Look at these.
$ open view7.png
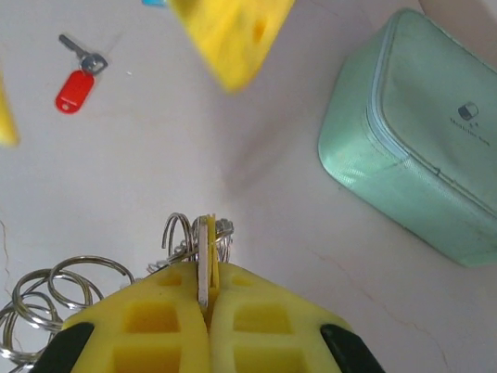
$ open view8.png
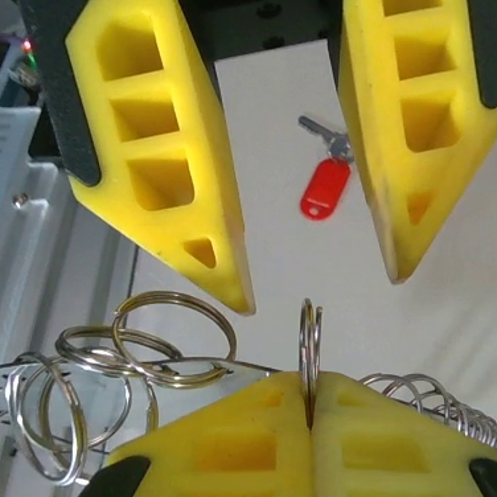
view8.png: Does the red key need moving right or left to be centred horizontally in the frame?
left
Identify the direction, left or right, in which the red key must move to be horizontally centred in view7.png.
right
